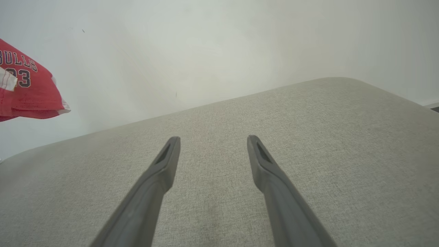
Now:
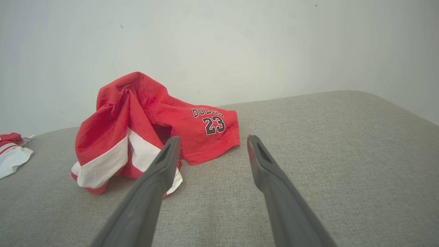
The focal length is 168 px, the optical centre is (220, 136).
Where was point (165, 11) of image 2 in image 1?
[127, 9]
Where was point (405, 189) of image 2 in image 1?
[398, 184]
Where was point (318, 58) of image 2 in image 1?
[296, 46]
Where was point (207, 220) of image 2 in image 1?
[179, 246]
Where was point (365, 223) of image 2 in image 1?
[357, 231]
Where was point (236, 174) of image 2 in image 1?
[212, 185]
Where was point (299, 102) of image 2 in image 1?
[279, 94]
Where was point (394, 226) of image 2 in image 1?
[390, 231]
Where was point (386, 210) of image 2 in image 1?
[378, 212]
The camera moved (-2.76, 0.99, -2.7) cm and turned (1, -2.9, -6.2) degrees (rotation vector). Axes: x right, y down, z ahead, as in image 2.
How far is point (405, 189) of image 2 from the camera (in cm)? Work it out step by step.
Match in image 1: (398, 184)
Lens distortion: too large to triangulate
Depth by eye ≈ 17.2 cm
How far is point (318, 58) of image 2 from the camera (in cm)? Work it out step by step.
Match in image 1: (296, 46)
Lens distortion: small
With the camera's turn undone = (296, 46) rotated by (-1, 2.9, 6.2) degrees = (315, 57)
Disparity in x = 315 - 318 = -3 px, too small to triangulate
Depth by eye ≈ 51.8 cm
